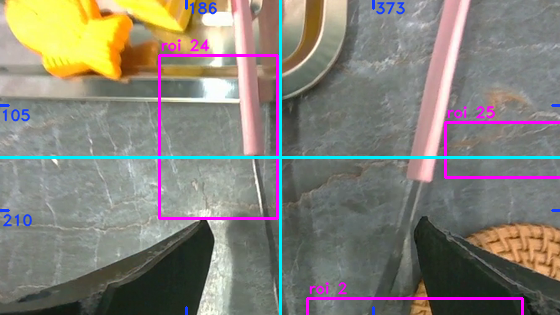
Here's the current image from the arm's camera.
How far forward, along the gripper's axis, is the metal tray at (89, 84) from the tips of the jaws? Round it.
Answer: approx. 2 in
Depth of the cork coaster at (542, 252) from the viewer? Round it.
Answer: approx. 6 in
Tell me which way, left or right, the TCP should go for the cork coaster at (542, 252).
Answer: right
